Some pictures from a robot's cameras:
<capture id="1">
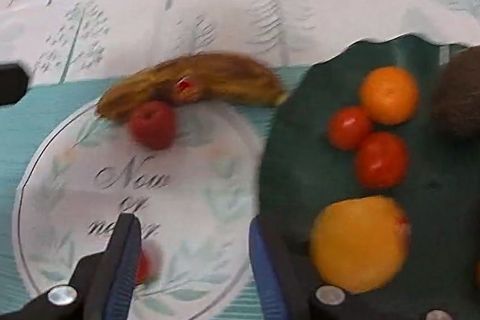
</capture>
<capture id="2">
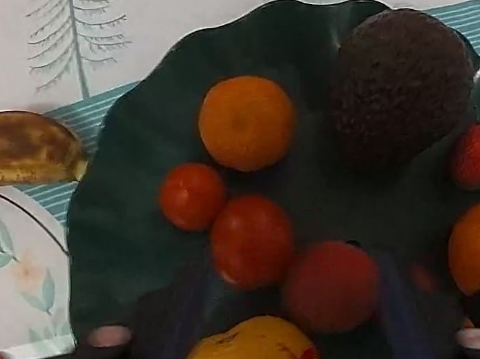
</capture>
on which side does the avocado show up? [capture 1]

Right.

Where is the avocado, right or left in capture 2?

Right.

